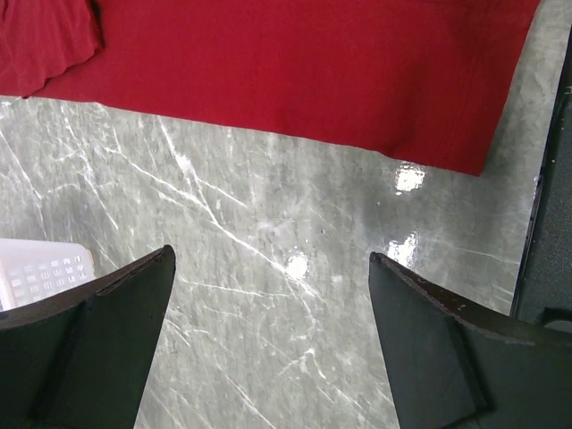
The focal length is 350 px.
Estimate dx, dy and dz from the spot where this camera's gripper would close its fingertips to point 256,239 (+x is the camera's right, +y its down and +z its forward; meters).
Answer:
(-0.017, 0.001, 0.131)

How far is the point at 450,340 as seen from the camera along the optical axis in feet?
0.249

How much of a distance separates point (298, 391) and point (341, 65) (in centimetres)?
24.3

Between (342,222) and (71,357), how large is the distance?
18.4cm

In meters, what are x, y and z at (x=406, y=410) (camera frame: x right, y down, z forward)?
(0.036, 0.058, 0.103)

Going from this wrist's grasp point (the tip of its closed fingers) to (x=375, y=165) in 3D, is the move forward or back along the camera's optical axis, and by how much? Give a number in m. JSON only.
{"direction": "forward", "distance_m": 0.070}

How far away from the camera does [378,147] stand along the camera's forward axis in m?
0.216

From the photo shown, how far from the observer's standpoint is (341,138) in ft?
0.744

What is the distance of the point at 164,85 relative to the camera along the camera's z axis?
0.306 metres

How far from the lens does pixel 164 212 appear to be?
335 millimetres

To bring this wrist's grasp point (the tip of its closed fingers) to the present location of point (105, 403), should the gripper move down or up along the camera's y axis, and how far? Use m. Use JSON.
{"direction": "down", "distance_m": 0.033}

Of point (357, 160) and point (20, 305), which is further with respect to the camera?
point (20, 305)

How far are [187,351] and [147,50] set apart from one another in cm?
28.7

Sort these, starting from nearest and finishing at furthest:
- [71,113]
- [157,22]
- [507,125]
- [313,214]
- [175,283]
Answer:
1. [507,125]
2. [313,214]
3. [157,22]
4. [175,283]
5. [71,113]

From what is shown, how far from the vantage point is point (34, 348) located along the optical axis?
6.7 cm

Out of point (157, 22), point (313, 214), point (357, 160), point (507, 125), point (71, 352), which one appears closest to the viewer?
point (71, 352)

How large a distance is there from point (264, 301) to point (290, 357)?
48 millimetres

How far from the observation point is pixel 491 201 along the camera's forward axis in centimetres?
18.8

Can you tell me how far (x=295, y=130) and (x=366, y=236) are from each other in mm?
88

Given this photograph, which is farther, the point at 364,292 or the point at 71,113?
the point at 71,113

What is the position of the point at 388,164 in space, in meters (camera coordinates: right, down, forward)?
(0.064, -0.032, 0.215)

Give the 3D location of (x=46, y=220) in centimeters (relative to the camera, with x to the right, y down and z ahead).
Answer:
(-32.5, 0.5, 47.3)

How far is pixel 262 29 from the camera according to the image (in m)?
0.244

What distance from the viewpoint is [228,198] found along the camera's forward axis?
29.0 centimetres

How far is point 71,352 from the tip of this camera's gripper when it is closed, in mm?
83

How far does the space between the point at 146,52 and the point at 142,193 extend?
0.432ft

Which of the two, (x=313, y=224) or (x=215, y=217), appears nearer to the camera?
(x=313, y=224)
